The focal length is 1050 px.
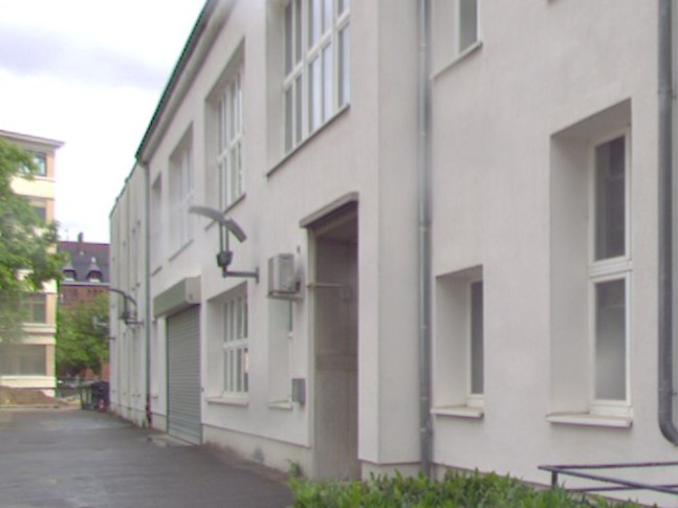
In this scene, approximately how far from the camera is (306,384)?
47.8ft

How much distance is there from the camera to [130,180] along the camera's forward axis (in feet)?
131

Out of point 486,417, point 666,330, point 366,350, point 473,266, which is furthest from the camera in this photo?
point 366,350

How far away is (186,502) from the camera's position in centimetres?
1223

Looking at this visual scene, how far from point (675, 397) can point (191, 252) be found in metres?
19.6

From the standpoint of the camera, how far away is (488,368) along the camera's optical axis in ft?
38.1

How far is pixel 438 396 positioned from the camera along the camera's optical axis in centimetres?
1138

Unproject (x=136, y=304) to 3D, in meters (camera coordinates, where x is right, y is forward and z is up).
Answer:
(-6.64, 36.90, -1.70)

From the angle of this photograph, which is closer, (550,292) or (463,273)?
(550,292)

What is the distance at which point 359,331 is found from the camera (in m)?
12.2

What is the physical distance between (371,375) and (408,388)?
45 cm

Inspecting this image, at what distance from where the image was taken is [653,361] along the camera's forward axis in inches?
282

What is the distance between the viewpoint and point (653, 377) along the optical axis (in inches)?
284

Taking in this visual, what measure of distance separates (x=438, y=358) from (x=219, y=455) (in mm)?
8830

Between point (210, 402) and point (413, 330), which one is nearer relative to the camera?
point (413, 330)

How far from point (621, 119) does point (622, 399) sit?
228cm

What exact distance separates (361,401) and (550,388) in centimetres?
372

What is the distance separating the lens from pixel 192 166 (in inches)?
1073

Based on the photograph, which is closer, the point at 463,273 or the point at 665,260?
the point at 665,260

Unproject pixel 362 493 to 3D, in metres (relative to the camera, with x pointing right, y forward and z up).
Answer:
(0.26, 11.98, -2.68)

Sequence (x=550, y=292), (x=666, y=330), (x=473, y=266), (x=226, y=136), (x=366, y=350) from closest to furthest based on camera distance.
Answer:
(x=666, y=330) < (x=550, y=292) < (x=473, y=266) < (x=366, y=350) < (x=226, y=136)

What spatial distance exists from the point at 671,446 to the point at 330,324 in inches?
316

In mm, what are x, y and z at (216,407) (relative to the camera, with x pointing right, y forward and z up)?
(-2440, 21954, -3090)
